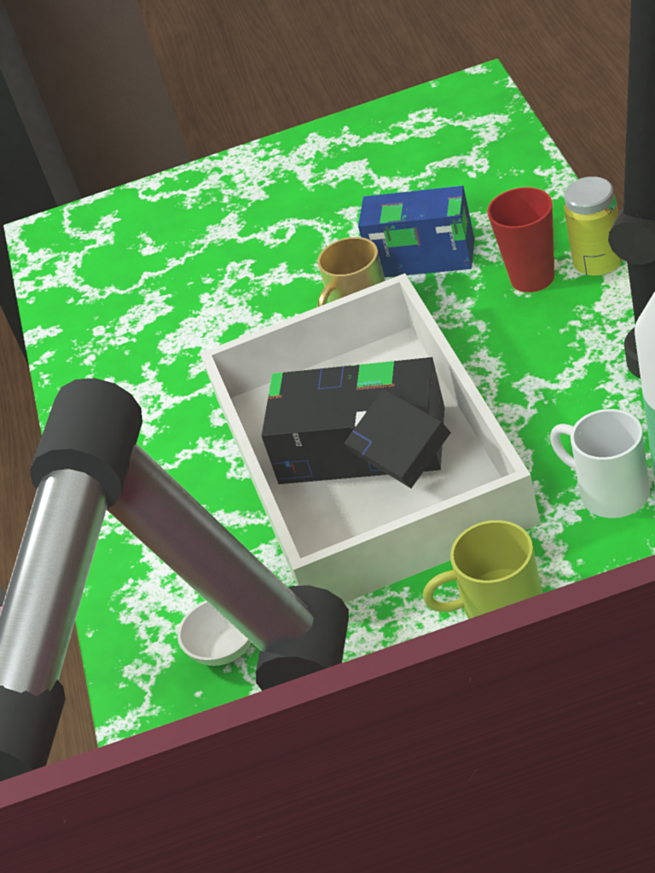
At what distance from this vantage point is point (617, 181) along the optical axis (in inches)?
123.67

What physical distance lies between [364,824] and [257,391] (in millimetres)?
932

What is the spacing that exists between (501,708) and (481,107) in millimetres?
1396

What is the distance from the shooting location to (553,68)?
345.5 centimetres

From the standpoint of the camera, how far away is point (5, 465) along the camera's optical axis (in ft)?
9.703

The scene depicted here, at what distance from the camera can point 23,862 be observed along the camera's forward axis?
108.3 centimetres

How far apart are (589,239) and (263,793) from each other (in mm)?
1063

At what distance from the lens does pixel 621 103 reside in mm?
3315

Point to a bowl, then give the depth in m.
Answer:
(210, 637), 1.755 m

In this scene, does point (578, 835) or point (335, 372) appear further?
point (335, 372)

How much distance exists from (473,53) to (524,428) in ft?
6.135

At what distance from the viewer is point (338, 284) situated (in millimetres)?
2014

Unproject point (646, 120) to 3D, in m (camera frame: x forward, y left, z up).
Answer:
(1.646, -0.311, 0.308)

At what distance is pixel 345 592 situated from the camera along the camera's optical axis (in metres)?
1.743

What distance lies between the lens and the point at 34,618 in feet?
4.250

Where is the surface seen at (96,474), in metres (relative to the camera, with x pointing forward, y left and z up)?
(1.336, 0.183, -0.030)

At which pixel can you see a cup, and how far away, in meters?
(524, 236), 1.967 meters

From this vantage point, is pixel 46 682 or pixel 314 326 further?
pixel 314 326

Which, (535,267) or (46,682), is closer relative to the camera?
(46,682)
